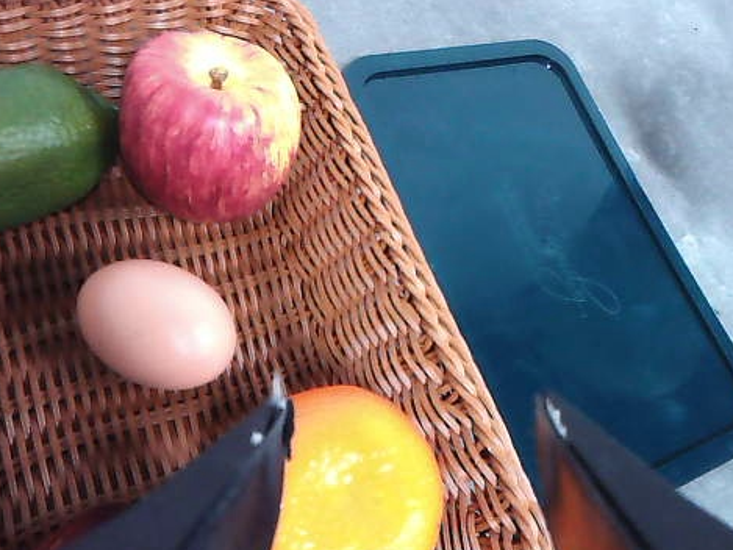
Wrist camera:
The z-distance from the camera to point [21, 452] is 26.6 cm.
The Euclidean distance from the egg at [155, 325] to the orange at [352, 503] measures 9.3 cm.
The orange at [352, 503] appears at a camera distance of 23.1 cm.
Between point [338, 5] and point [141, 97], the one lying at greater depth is point [338, 5].
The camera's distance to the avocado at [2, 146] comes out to 25.8 cm.
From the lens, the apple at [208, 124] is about 26.7 cm away.
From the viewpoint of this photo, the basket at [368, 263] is 29.8 cm away.
